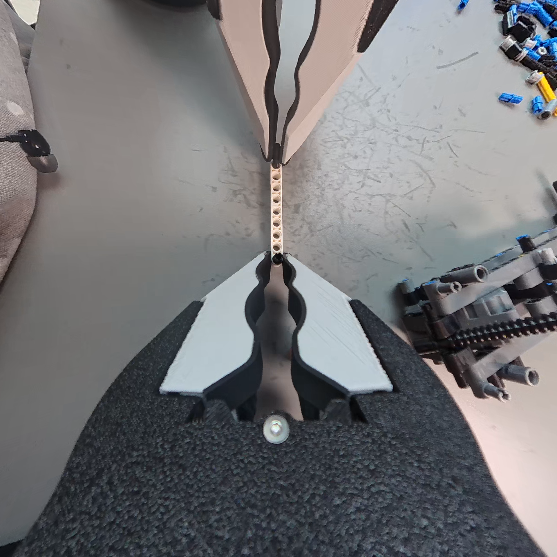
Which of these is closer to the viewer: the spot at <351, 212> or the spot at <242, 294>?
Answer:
The spot at <242, 294>
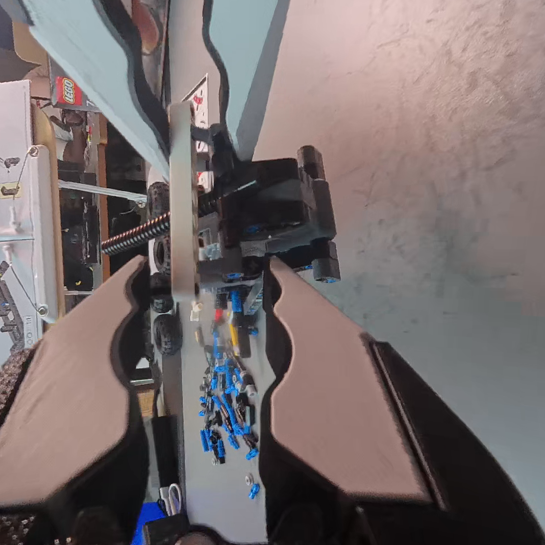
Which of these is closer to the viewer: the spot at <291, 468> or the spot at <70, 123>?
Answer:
The spot at <291, 468>
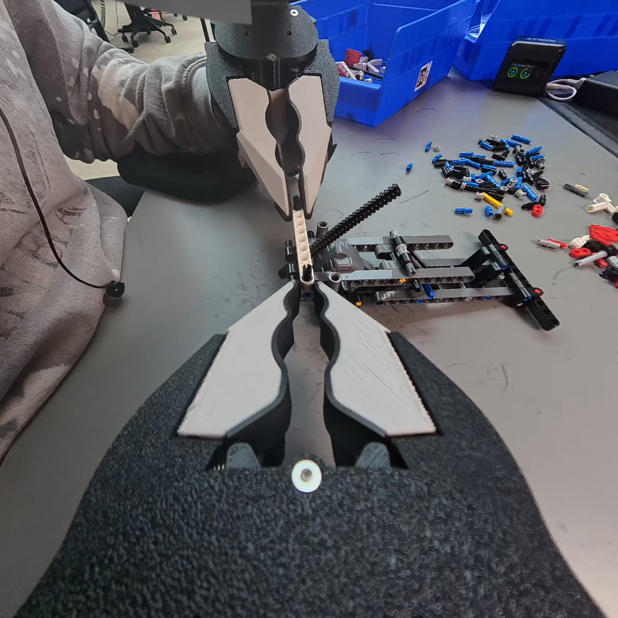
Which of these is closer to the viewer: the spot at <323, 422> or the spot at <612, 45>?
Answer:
The spot at <323, 422>
